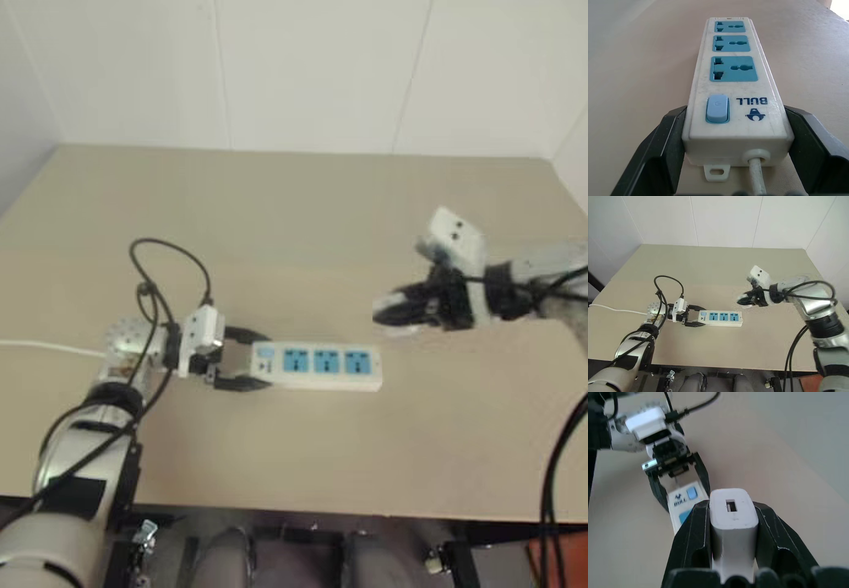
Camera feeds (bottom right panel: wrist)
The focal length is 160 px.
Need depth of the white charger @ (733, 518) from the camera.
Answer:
2.9 inches
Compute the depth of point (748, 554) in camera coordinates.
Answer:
3.0 inches
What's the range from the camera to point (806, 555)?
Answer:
2.4 inches
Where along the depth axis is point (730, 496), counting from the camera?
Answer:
3.4 inches
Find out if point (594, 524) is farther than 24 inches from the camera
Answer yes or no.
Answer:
No
